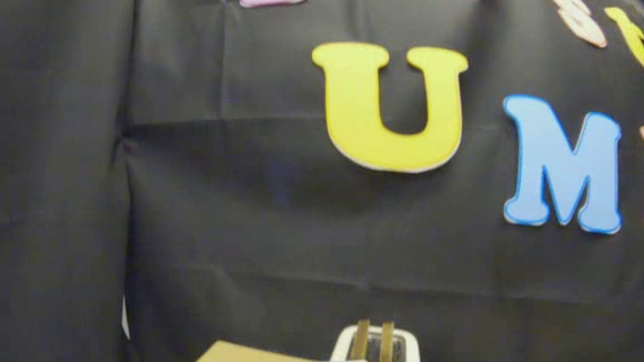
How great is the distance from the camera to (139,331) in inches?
34.19

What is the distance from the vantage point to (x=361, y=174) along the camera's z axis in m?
0.783

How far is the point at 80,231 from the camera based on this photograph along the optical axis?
2.221ft

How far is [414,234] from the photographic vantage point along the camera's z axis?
30.42 inches

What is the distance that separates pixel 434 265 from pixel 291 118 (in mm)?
494

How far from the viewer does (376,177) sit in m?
0.779

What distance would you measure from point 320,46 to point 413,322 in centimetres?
76.1

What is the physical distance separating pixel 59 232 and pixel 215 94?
0.533 m

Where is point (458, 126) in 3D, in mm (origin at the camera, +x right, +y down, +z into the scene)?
(318, -149, 766)

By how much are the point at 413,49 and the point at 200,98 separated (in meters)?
0.540

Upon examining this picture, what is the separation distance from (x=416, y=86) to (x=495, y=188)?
0.307 m

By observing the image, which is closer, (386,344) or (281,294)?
(386,344)

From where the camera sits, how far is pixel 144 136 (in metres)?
0.842

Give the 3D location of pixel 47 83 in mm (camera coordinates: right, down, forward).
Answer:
(-586, -290, 603)

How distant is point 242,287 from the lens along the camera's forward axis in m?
0.820

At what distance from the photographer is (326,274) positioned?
795 mm

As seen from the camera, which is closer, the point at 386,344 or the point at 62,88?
the point at 386,344

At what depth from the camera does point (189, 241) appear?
83.4 cm

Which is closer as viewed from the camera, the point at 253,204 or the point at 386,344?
the point at 386,344

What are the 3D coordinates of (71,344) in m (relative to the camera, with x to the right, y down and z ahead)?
(-0.585, 0.444, 0.605)

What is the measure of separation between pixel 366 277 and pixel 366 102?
1.449 feet
